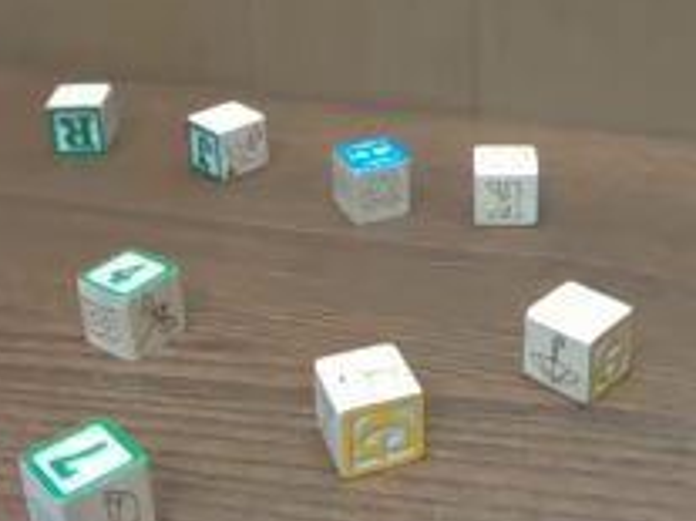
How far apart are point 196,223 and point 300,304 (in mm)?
93

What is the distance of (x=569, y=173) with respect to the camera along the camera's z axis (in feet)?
1.890

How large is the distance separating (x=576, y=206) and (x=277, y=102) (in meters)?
0.220

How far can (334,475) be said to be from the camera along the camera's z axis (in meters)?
0.386

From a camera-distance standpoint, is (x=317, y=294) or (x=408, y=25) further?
(x=408, y=25)

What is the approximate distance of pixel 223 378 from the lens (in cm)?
43.9

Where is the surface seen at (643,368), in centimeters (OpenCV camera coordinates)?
(11.7, 4.2, 42.5)

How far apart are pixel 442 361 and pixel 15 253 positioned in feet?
0.719

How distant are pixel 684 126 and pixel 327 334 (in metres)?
0.269

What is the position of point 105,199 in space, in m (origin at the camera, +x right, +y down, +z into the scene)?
(-0.121, -0.032, 0.575)

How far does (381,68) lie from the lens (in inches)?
26.04

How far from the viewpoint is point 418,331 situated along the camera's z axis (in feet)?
1.502

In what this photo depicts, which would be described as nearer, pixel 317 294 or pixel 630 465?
pixel 630 465

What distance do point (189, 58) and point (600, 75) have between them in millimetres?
268

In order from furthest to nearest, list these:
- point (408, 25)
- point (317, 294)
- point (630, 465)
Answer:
point (408, 25) → point (317, 294) → point (630, 465)

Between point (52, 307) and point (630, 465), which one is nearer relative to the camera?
point (630, 465)

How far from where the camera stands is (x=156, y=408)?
42.5 centimetres

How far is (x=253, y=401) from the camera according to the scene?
42.5 cm

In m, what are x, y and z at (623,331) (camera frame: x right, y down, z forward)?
(0.105, 0.027, 0.408)

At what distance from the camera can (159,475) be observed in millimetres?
393

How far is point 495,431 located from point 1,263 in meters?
0.254

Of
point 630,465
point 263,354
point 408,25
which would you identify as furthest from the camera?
point 408,25

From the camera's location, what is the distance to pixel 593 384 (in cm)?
40.6
